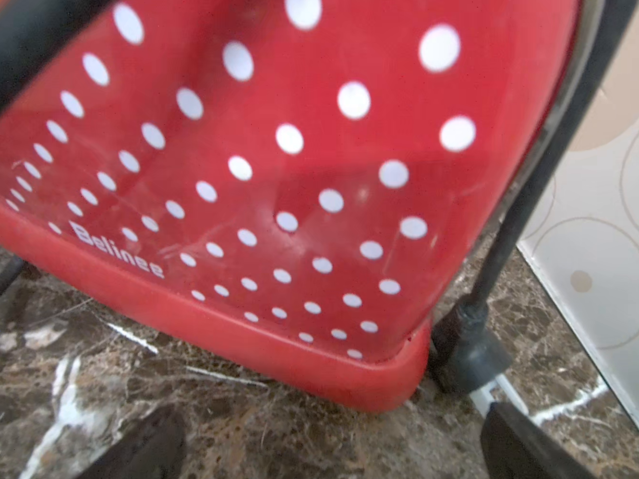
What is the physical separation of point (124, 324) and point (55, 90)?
11.9 centimetres

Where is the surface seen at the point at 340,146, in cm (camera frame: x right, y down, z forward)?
(0.5, -1.9, 6.9)

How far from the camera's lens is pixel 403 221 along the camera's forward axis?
7.8cm

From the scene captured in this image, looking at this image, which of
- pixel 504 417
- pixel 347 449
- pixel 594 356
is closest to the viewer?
pixel 504 417

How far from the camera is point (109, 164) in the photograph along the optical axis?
0.327 ft

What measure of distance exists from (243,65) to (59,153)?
3.11 inches

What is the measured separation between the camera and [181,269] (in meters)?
0.127

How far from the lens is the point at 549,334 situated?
0.203m

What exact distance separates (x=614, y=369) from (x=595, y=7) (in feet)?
0.981

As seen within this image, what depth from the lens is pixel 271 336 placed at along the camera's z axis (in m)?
0.138

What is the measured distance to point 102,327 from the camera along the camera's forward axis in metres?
0.169

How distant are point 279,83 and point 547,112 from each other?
2.18 inches

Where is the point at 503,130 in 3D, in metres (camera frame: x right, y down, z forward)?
(0.036, -0.020, 0.061)

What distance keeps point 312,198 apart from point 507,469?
0.083 meters

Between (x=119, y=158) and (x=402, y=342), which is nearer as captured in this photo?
(x=119, y=158)

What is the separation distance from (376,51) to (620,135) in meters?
0.291

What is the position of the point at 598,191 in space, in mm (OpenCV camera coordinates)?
(230, -37, 254)

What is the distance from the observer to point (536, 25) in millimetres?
50

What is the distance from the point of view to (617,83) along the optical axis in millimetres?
238

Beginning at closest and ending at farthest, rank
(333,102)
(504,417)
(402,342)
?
1. (333,102)
2. (504,417)
3. (402,342)

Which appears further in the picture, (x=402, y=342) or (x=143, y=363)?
(x=143, y=363)

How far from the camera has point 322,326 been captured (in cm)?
12.2

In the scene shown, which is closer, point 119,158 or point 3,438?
point 119,158
